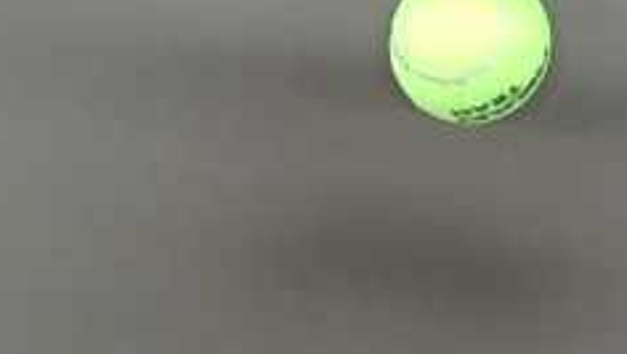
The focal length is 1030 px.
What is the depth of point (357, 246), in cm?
47.2
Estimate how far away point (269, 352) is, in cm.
48.2
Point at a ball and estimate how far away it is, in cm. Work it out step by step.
Location: (468, 46)
Edges: (389, 42), (553, 42)
Apparent size = 553 - 389 = 164 px
Actual size ≈ 6.6 cm
Depth = focal length * actual size / apparent size = 1030 * 6.6 / 164 = 41.5 cm
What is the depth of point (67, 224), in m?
0.472
